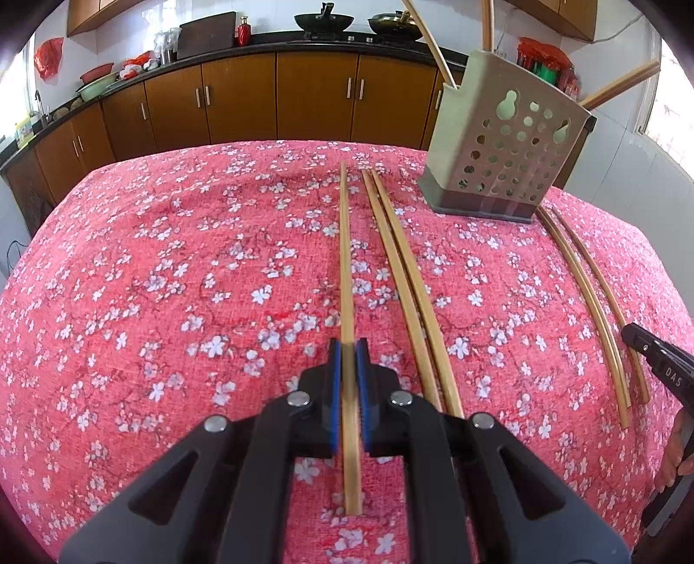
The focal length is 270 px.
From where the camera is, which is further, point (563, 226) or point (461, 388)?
point (563, 226)

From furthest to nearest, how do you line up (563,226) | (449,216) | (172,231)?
(563,226)
(449,216)
(172,231)

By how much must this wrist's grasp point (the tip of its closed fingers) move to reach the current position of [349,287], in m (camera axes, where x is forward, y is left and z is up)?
(0.017, -0.003, 0.032)

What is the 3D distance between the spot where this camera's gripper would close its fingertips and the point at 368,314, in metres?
0.025

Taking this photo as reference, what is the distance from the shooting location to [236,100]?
100.3 centimetres

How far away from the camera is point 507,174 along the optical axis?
185mm

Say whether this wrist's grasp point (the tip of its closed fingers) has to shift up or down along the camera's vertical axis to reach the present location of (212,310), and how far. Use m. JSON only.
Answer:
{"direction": "up", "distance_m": 0.019}

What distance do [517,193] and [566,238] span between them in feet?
0.340

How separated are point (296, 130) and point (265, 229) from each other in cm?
125.6

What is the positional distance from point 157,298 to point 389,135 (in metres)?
1.372

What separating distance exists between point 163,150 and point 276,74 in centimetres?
79.7

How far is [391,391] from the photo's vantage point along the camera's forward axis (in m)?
0.081

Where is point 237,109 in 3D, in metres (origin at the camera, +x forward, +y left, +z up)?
(1.045, 0.541, 0.867)

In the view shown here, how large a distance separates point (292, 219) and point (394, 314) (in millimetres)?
97

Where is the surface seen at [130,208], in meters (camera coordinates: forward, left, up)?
(0.186, 0.206, 0.072)

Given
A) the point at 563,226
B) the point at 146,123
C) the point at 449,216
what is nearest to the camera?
the point at 449,216

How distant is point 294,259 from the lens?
6.36 inches

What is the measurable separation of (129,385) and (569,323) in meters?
0.291

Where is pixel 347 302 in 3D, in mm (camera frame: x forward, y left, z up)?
(141, -1, -10)

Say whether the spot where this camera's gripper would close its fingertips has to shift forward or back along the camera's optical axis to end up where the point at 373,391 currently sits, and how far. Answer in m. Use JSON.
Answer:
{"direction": "back", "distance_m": 0.050}

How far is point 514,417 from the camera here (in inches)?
4.25

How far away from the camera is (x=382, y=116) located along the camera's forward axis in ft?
3.697

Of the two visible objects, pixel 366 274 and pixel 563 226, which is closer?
pixel 366 274

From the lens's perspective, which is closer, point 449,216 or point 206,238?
point 206,238

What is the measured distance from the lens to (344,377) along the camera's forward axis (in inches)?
4.46

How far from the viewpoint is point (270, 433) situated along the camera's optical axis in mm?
60

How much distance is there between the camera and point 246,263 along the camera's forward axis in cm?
15.6
